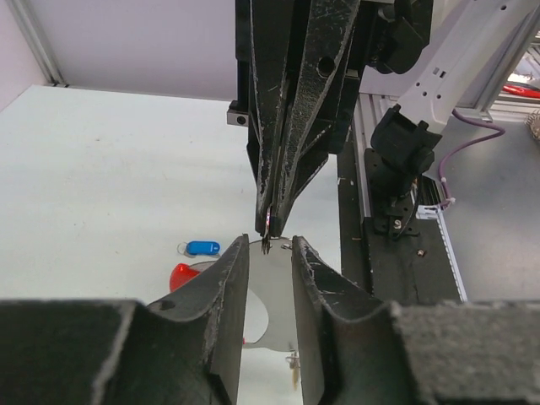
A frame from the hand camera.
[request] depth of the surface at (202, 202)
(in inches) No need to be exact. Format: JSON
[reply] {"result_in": 22}
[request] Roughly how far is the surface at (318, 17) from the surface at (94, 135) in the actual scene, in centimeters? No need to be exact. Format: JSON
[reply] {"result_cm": 63}
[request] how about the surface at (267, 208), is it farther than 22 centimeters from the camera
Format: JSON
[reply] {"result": false}
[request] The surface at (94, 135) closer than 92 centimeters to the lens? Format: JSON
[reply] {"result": true}
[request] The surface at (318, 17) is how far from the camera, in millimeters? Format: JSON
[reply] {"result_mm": 144}
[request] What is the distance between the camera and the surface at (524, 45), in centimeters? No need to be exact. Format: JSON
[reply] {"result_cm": 64}
